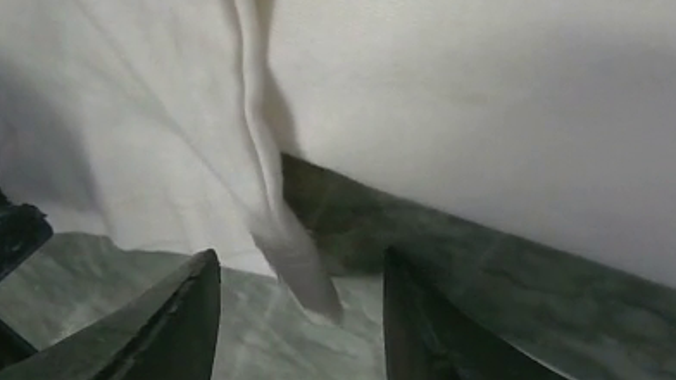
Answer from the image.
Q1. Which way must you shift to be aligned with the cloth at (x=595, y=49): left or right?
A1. Right

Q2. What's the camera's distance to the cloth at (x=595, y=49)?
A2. 91 millimetres

